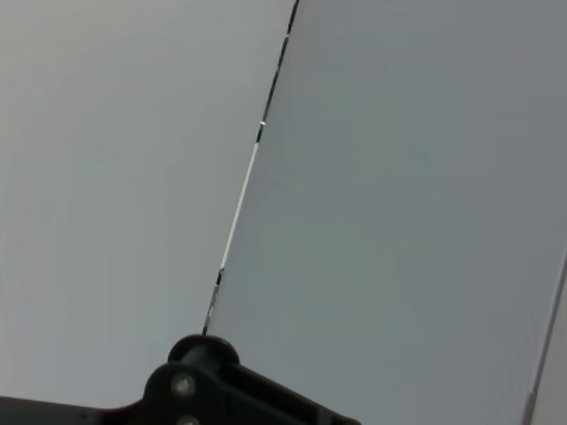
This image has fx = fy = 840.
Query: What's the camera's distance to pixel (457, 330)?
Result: 24.3in
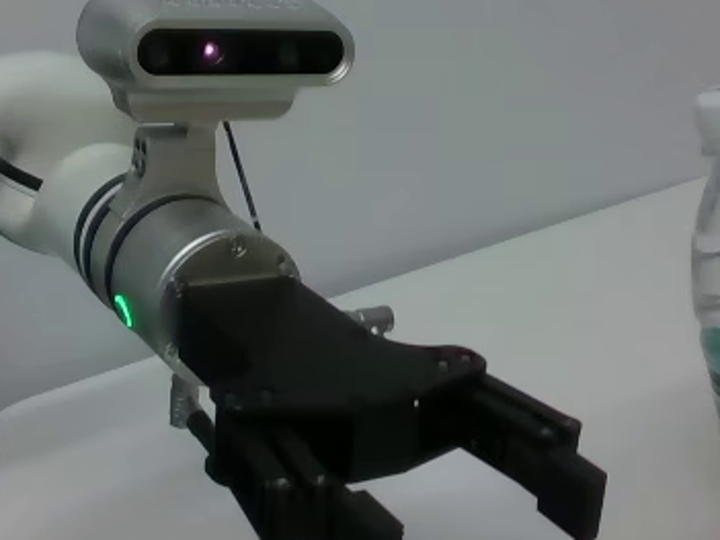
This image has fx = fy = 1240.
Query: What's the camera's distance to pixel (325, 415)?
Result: 13.9in
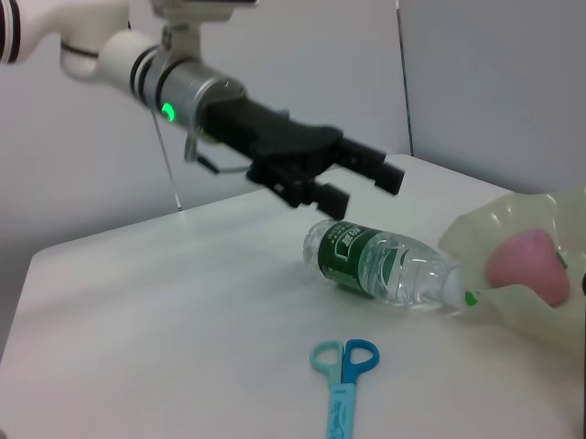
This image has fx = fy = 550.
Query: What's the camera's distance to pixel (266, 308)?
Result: 20.9in
